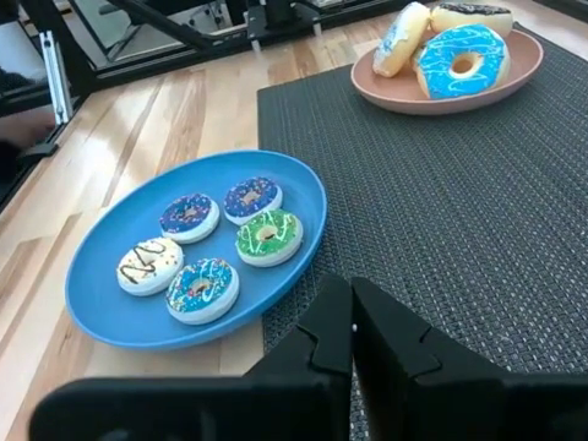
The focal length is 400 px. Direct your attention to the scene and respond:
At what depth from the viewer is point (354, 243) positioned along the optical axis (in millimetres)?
285

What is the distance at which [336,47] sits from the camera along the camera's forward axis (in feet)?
2.010

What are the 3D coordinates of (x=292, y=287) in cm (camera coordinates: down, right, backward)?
(4.5, -0.1, -26.7)

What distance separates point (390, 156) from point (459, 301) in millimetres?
167

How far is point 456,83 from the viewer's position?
36.5cm

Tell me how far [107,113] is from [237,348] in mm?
511

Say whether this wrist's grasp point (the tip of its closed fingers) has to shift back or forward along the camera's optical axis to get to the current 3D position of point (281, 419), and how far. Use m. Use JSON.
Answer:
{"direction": "back", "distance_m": 0.073}

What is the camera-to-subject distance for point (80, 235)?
0.373 m

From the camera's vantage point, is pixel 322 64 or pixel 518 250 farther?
pixel 322 64

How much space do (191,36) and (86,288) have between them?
0.549 m

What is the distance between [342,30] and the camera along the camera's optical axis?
672mm

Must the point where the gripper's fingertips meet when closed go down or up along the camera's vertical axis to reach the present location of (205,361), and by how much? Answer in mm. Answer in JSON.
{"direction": "down", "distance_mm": 65}

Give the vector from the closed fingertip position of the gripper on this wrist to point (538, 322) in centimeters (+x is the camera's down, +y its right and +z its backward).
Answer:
(3.6, 11.7, -9.9)

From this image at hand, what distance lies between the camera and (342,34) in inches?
25.76

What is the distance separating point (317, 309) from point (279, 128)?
38.6 centimetres

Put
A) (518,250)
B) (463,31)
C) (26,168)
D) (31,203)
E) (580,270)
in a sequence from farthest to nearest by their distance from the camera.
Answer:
1. (26,168)
2. (31,203)
3. (463,31)
4. (518,250)
5. (580,270)

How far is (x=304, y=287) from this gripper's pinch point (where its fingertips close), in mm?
159

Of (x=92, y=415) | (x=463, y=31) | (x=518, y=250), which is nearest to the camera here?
(x=92, y=415)

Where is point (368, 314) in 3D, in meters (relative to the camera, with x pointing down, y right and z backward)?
(0.019, 0.015, -0.081)

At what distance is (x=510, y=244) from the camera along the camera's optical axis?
25.2cm

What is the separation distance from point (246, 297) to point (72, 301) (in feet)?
0.378

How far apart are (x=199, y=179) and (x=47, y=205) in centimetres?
18.8

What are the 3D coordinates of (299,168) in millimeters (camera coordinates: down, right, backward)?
(-43, 5, -328)

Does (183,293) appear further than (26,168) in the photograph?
No

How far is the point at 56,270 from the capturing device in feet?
1.123

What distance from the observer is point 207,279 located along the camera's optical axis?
0.879 ft

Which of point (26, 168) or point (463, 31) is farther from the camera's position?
point (26, 168)
